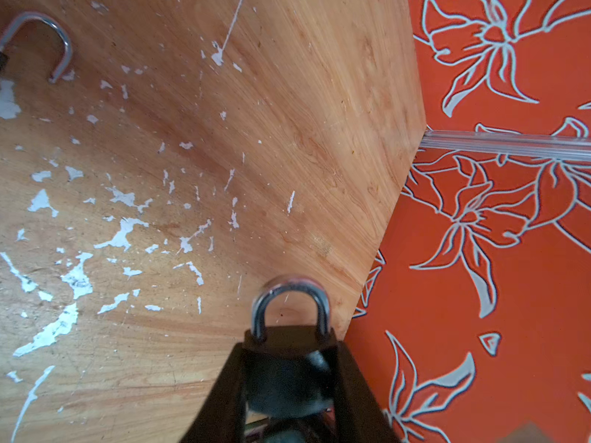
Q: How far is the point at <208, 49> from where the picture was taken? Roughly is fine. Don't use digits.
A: Twenty centimetres
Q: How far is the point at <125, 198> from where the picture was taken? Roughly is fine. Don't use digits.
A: Eighteen centimetres
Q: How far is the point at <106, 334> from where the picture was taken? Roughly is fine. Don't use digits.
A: Twenty centimetres
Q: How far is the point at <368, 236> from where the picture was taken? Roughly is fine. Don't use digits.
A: Fifty-six centimetres
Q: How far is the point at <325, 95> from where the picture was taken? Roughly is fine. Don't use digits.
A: Thirty-three centimetres
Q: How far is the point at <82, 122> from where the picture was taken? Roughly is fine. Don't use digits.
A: Fifteen centimetres
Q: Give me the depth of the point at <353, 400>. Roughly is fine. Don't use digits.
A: Seven centimetres
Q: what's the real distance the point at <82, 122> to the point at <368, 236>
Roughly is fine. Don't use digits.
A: Fifty-one centimetres
